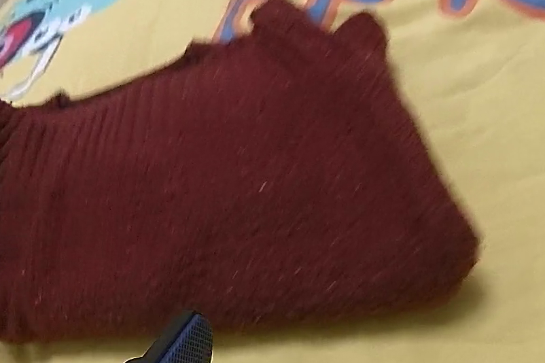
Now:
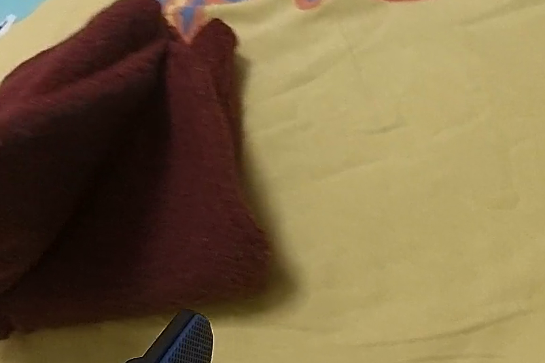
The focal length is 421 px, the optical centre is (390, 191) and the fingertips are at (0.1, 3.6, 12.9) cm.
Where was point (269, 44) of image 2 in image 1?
[419, 48]
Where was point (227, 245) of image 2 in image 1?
[436, 243]
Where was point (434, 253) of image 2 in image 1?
out of view
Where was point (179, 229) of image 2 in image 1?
[361, 226]
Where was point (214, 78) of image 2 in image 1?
[382, 68]
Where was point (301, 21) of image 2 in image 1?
[448, 29]
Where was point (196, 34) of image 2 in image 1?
[340, 26]
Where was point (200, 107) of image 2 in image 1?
[381, 95]
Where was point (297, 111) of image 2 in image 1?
[467, 115]
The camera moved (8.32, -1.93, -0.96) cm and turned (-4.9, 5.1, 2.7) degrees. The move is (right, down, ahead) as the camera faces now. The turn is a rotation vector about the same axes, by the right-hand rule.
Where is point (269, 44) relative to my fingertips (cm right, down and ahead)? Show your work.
Match in image 1: (419, 48)
Lens distortion: too large to triangulate
Depth by eye ≈ 29.9 cm
Right of the camera ≈ -9.3 cm
Down from the camera ≈ -11.3 cm
Offset = (right, down, depth) - fingertips = (-9.3, -11.3, 29.9) - (0.1, 3.6, 12.9) = (-9.4, -14.9, 17.0) cm
Between the fingers? no
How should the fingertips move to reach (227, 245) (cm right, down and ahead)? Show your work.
Match in image 1: (436, 243)
Lens distortion: small
With the camera's turn undone = (436, 243) rotated by (4.9, -5.1, -2.7) degrees = (400, 205)
Parallax in x = 400 - 227 = 173 px
Pixels from centre = 400 - 390 = 10 px
Depth = (focal length · move right - pixels from centre · move ahead) / parallax = (421 · 8.32 - 10 · (-0.96)) / 173 = (3502.72 - (-9.6)) / 173 = 3512.32 / 173 = 20.3 cm
Right of the camera ≈ -8.3 cm
Down from the camera ≈ 2.7 cm
Offset = (right, down, depth) - fingertips = (-8.3, 2.7, 20.3) - (0.1, 3.6, 12.9) = (-8.4, -0.9, 7.4) cm
Between the fingers? no
